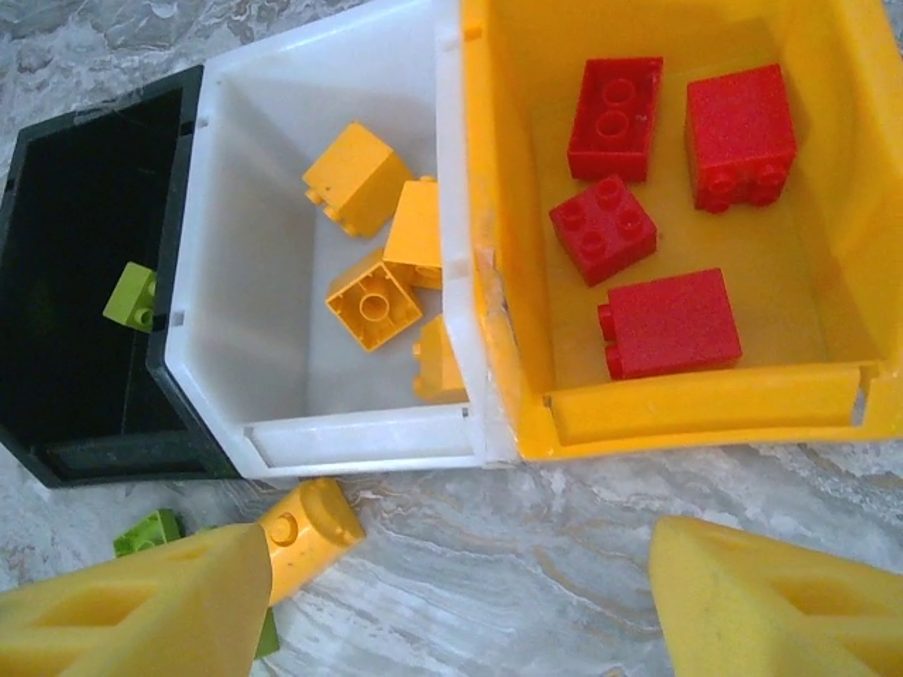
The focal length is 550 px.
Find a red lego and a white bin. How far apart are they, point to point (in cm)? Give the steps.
Red lego: pixel (741, 141), depth ~ 19.7 cm
White bin: pixel (274, 374), depth ~ 24.7 cm
Offset across the image ~ 20.3 cm
Depth offset = 24.7 - 19.7 = 5.0 cm
Total distance = sqrt(offset across the image**2 + depth offset**2) = sqrt(20.3**2 + 5.0**2) = 20.9 cm
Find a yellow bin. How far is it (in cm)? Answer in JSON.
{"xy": [810, 264], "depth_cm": 20.0}
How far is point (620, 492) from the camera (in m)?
0.211
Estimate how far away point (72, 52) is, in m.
0.436
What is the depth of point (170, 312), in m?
0.210
